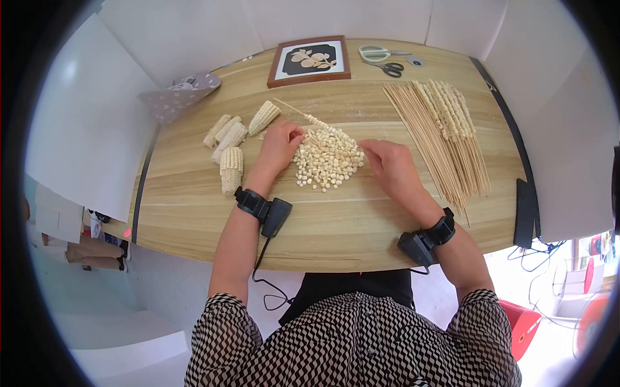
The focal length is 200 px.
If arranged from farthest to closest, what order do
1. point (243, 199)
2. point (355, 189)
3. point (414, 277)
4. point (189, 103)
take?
1. point (414, 277)
2. point (189, 103)
3. point (355, 189)
4. point (243, 199)

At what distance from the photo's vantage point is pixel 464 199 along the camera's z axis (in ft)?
1.06

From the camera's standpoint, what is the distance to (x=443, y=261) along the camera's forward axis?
27.4 centimetres

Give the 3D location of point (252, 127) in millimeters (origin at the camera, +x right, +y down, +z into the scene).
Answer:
(-162, -141, 401)

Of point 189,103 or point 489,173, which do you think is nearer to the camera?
point 489,173

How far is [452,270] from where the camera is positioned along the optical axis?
259mm

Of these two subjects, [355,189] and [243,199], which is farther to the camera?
[355,189]

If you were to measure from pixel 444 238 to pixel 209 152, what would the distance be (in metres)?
0.54

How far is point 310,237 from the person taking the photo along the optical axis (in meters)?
0.34

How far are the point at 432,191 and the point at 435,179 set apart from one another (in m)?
0.02

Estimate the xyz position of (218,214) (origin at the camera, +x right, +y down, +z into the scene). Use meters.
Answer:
(-0.231, 0.049, 0.381)

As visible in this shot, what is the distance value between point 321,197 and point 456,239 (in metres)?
0.24

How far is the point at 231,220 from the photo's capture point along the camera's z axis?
307 mm

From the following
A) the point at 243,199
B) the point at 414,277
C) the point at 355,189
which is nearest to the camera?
the point at 243,199

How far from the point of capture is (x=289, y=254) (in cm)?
33.8

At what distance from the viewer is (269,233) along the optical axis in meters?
0.33

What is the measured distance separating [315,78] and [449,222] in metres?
0.45

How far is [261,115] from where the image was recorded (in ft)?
1.31

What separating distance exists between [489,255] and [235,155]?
141.9 centimetres

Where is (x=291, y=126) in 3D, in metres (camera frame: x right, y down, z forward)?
(-0.064, -0.122, 0.357)

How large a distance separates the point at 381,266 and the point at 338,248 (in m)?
0.08

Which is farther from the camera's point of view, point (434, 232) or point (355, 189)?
point (355, 189)

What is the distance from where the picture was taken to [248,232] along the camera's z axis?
12.22 inches
